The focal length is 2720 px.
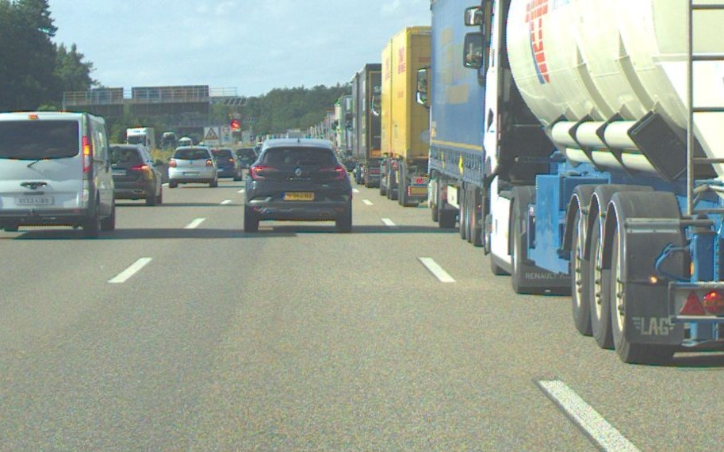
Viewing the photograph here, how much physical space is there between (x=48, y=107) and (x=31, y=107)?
271 millimetres

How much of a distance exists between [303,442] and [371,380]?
3.58 m

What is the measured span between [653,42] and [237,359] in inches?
143

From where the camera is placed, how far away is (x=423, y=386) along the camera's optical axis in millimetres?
17011

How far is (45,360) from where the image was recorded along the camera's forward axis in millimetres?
18760

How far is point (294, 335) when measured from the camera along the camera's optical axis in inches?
833

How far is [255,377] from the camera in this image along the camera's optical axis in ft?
57.6

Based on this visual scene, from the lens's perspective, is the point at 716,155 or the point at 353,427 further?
the point at 716,155

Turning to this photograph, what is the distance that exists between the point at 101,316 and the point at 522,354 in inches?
213

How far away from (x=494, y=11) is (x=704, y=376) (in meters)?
14.0

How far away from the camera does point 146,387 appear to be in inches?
665

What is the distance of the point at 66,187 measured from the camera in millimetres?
41011

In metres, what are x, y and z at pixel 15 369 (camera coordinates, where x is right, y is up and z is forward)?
(-2.29, -0.94, 17.99)

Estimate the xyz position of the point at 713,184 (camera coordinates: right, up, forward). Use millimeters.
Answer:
(2460, 288, 19056)

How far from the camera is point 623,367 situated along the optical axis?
59.8 ft

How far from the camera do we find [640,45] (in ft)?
59.7

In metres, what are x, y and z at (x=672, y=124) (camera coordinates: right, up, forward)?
(2.03, 0.66, 17.77)

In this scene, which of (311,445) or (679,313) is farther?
(679,313)

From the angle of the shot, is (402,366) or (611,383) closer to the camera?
(611,383)

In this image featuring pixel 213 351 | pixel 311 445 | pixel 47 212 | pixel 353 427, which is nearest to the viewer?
pixel 311 445

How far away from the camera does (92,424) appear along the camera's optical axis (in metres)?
14.6

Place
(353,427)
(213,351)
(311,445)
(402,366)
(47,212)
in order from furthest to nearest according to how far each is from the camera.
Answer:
(47,212) > (213,351) > (402,366) > (353,427) > (311,445)

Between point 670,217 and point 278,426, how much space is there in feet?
14.5
